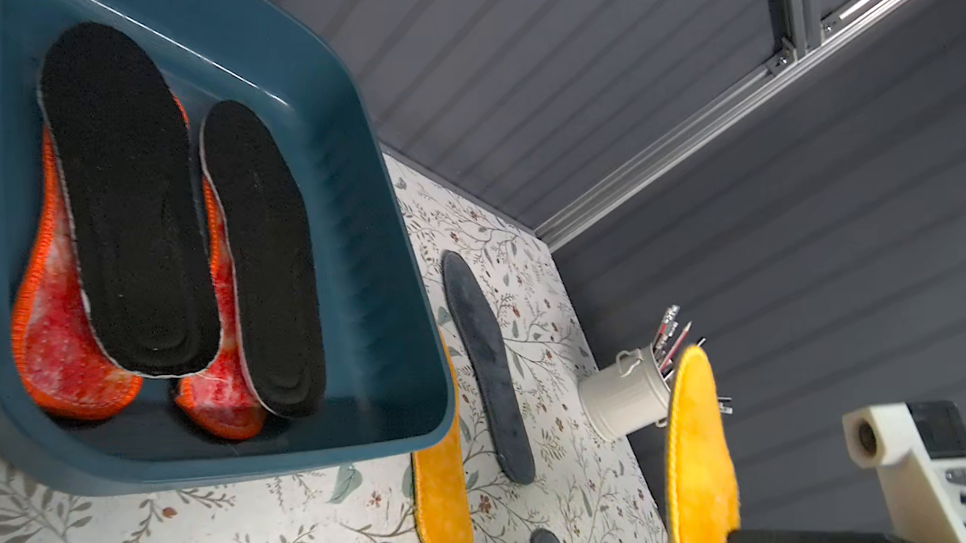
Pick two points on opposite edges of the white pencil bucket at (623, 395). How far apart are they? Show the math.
Physical size ≈ 8.8 cm
Edges: (613, 364), (637, 429)
Size in the image = √((637 − 613)² + (429 − 364)²) = 69 px
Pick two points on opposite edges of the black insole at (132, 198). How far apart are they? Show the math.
Physical size ≈ 7.0 cm
Edges: (70, 213), (194, 185)
Size in the image = √((194 − 70)² + (213 − 185)²) = 127 px
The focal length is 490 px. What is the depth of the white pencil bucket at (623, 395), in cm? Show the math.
Distance from the camera = focal length × physical size / size in the image = 490 × 8.8 / 69 = 62.5 cm
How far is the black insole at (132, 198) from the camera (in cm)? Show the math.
Distance from the camera = focal length × physical size / size in the image = 490 × 7.0 / 127 = 27.0 cm
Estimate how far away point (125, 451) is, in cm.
23.1
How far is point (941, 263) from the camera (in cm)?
58.7
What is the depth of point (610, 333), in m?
0.823
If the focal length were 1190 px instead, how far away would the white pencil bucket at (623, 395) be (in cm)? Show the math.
Distance from the camera = focal length × physical size / size in the image = 1190 × 8.8 / 69 = 151.8 cm
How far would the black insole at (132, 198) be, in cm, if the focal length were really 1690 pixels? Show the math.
Distance from the camera = focal length × physical size / size in the image = 1690 × 7.0 / 127 = 93.1 cm
